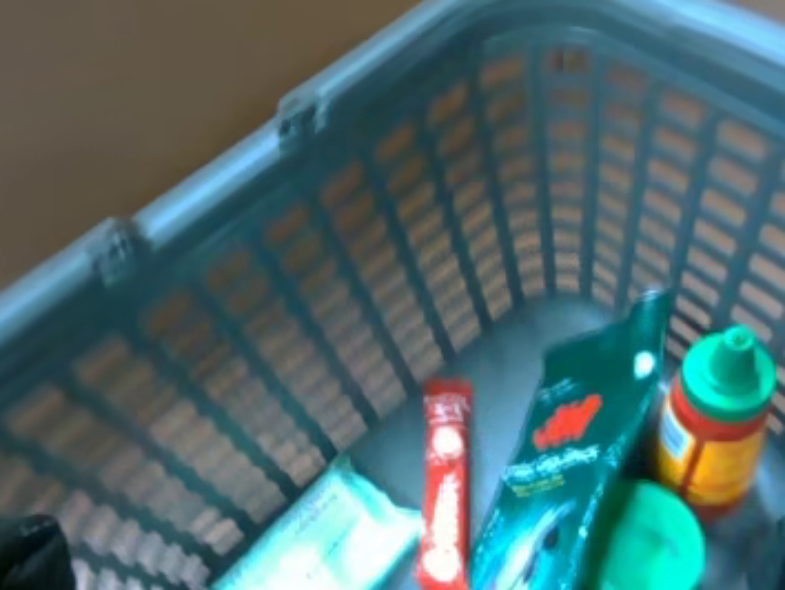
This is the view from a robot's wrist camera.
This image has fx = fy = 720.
If the green cap at (728, 367) is nudged a bit to the right in the camera view, does the horizontal gap between it and the green packet at (320, 562) shrink? No.
To widen the gap between the green packet at (320, 562) and the green cap at (728, 367), which way in the picture should the green packet at (320, 562) be slid, left or right? Left.
